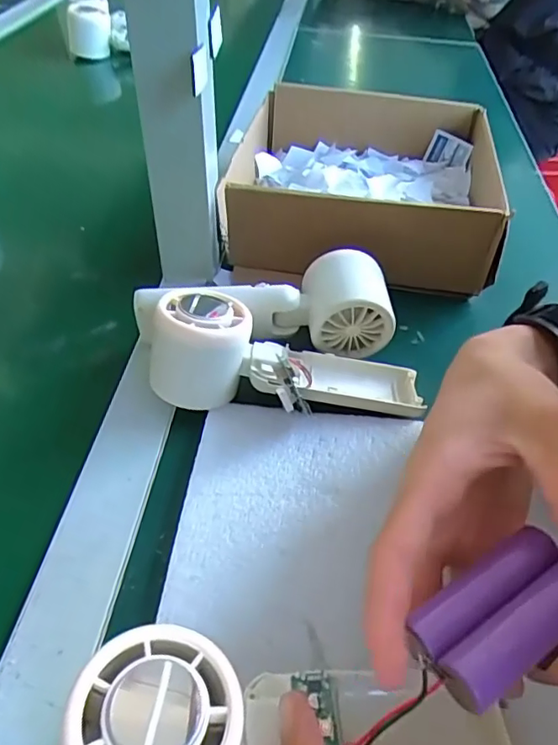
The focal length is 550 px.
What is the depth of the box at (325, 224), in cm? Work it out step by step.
Edges: (217, 187), (505, 187)
True span ≈ 25.0 cm
Apparent span = 505 − 217 = 288 px
Depth = focal length × true span ÷ apparent span = 550 × 25.0 ÷ 288 = 47.7 cm
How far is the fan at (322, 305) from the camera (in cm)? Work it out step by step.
Edges: (134, 303), (391, 303)
True span ≈ 16.9 cm
Apparent span = 391 − 134 = 257 px
Depth = focal length × true span ÷ apparent span = 550 × 16.9 ÷ 257 = 36.2 cm
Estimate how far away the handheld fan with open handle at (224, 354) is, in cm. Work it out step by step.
Edges: (149, 362), (416, 373)
True span ≈ 16.3 cm
Apparent span = √((416 − 149)² + (373 − 362)²) = 267 px
Depth = focal length × true span ÷ apparent span = 550 × 16.3 ÷ 267 = 33.6 cm
